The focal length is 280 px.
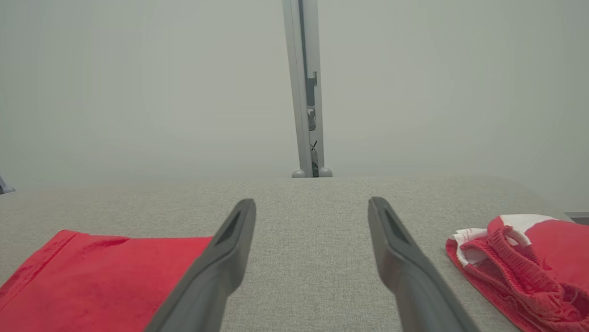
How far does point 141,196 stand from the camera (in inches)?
19.41

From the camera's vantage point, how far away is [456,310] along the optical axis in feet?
0.201

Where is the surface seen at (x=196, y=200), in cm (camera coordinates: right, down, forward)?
(-15.9, 5.6, 45.4)

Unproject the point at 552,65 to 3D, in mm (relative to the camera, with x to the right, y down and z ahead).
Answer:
(596, -234, 614)

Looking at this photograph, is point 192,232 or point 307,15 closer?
point 192,232

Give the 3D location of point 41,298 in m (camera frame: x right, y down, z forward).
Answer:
(-0.232, 0.121, 0.251)

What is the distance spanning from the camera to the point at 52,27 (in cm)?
71.4

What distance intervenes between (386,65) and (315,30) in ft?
0.609

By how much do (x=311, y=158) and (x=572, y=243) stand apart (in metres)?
0.621

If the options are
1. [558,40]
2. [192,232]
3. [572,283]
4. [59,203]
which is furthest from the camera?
[558,40]

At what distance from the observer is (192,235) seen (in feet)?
1.191

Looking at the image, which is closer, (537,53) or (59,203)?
(59,203)

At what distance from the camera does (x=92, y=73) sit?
75.4 cm

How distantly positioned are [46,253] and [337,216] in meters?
0.335

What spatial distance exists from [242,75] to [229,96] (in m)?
0.064

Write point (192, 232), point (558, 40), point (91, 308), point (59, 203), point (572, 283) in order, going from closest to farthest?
point (572, 283) < point (91, 308) < point (192, 232) < point (59, 203) < point (558, 40)

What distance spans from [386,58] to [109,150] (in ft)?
2.642

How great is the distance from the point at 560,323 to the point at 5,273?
22.70 inches

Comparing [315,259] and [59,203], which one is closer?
[315,259]

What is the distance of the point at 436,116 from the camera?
2.302ft

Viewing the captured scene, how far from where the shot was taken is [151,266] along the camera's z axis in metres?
0.264

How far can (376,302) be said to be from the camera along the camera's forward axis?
0.817 feet

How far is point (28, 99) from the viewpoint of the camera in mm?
798
